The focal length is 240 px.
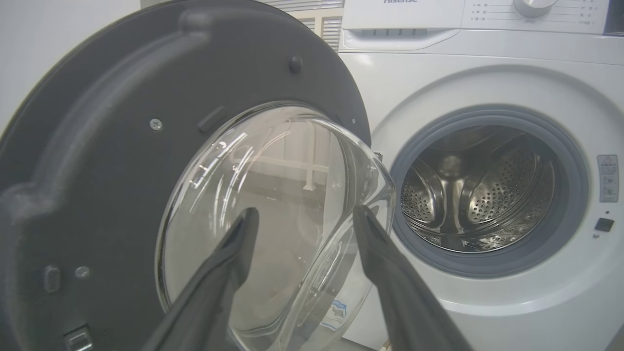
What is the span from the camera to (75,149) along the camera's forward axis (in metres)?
0.131

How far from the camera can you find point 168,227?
179 mm

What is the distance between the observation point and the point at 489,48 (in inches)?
13.76

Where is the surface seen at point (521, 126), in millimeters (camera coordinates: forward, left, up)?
(360, -327, 67)

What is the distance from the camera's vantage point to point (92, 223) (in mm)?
143

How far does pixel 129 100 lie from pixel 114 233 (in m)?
0.087

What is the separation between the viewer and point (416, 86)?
1.304 feet

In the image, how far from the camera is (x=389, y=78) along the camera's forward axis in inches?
16.24

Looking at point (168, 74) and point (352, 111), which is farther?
point (352, 111)

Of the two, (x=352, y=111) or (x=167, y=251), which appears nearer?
(x=167, y=251)

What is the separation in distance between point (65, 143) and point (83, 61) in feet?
0.157

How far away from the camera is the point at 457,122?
1.282 feet

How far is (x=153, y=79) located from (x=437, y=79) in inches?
15.39

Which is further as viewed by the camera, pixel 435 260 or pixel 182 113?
pixel 435 260

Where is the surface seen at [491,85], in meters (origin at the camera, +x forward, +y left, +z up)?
(0.360, -0.278, 0.129)

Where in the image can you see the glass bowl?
[273,224]

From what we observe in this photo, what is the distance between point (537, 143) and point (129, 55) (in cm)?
53.9

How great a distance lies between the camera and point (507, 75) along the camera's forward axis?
13.70 inches
